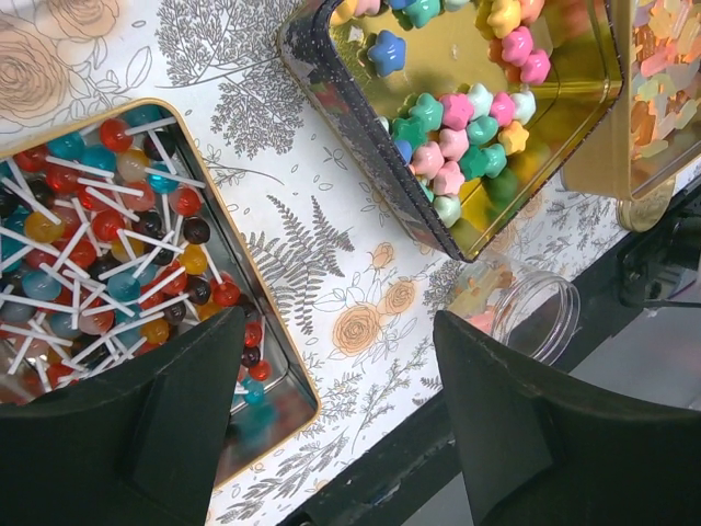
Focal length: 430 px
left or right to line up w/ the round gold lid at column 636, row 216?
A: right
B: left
A
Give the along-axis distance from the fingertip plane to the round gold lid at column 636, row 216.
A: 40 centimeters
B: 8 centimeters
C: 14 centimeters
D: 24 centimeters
D
